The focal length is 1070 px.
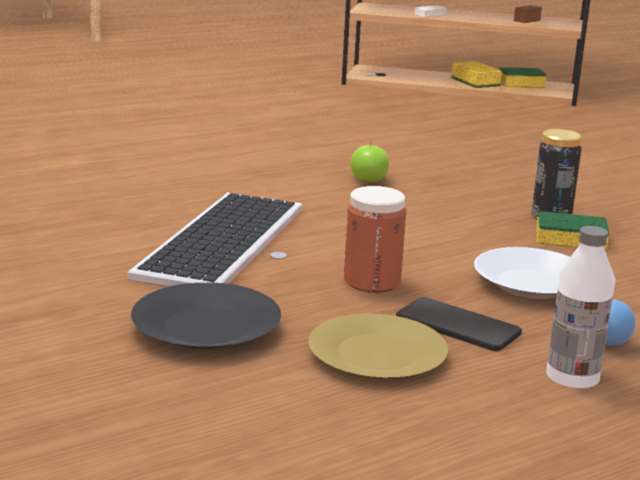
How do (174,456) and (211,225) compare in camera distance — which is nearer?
(174,456)

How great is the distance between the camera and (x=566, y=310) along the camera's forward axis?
3.911ft

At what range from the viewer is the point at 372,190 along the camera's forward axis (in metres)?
1.437

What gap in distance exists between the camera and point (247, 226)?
1.602 metres

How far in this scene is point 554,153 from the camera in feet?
5.500

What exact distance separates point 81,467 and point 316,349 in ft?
1.073

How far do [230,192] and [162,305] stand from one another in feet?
1.587

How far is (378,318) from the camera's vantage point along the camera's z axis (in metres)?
1.332

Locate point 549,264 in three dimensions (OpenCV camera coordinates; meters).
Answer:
(0.328, 0.035, 1.529)

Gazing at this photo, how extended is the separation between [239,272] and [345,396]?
1.164 ft

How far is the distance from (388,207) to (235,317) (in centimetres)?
24.5

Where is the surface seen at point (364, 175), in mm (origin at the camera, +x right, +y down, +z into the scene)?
(77, -112, 1852)

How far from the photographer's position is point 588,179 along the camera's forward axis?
1.954 m

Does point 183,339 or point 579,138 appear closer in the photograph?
point 183,339

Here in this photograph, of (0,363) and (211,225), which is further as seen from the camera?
(211,225)

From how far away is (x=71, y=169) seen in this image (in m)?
1.873

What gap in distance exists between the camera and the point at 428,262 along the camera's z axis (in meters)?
1.546
